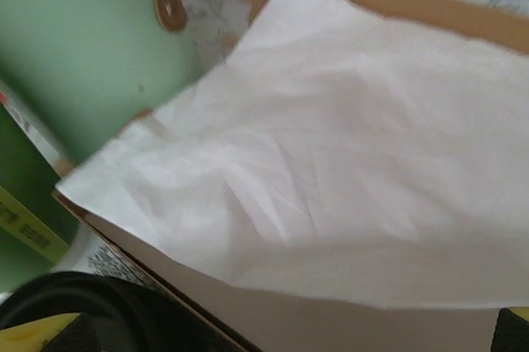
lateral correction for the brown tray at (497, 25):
right
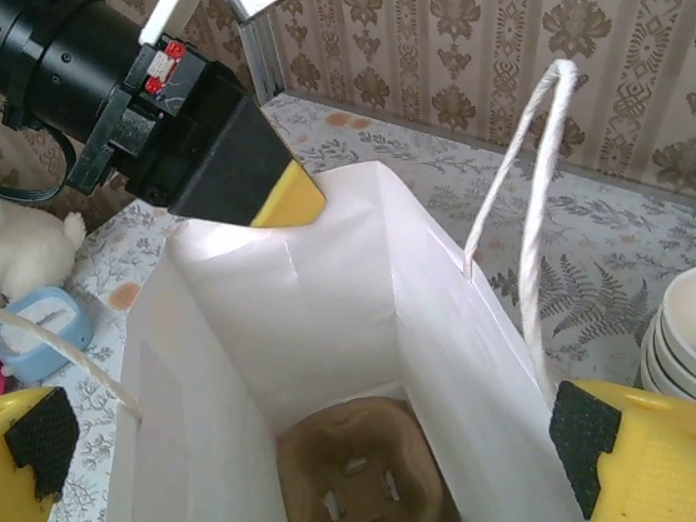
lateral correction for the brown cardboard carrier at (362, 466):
right
